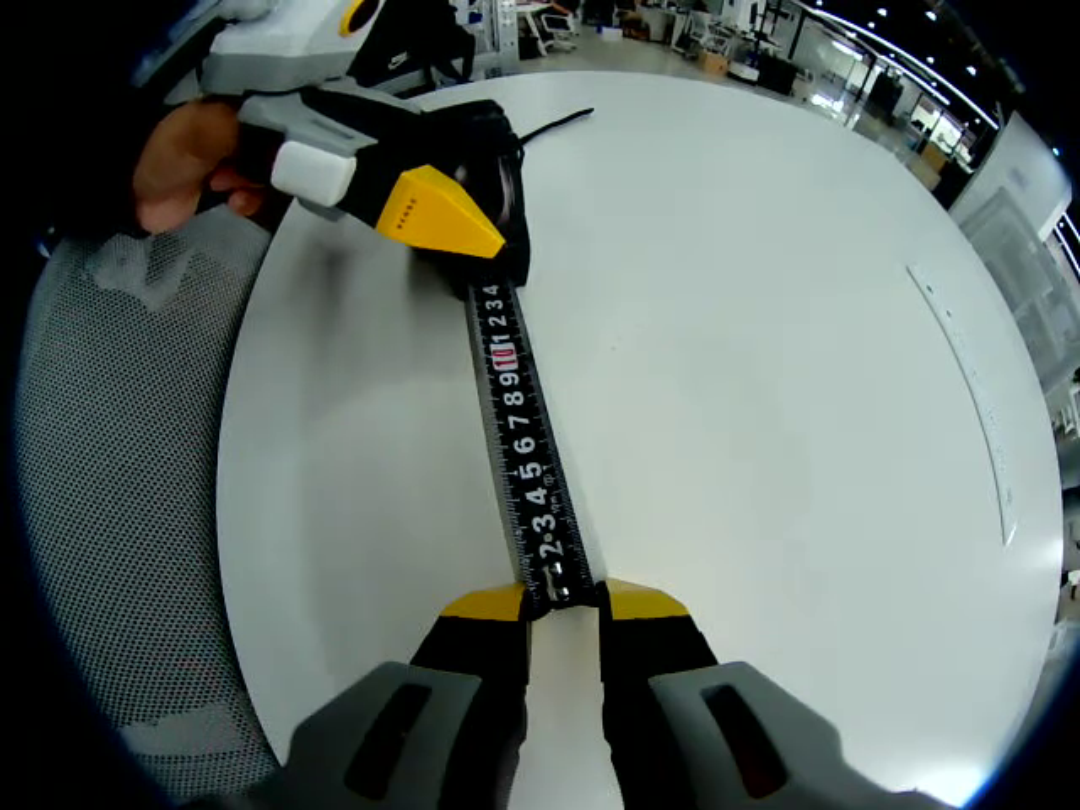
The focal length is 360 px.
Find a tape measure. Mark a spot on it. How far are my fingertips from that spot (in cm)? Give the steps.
Where the fingertips would meet: pixel (563, 577), depth ≈ 12.5 cm
Tape measure: pixel (530, 481), depth ≈ 12.5 cm
Ahead = object depth − fingertip depth = 12.5 − 12.5 = 0.0 cm
Right of the fingertips ≈ -1.2 cm
Down from the fingertips ≈ -3.8 cm
Total distance = √(ahead² + right² + down²) = √(0.0² + (-1.2)² + (-3.8)²) = 4.0 cm
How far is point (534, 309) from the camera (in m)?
0.17
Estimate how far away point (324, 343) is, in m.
0.17
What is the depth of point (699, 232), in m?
0.20
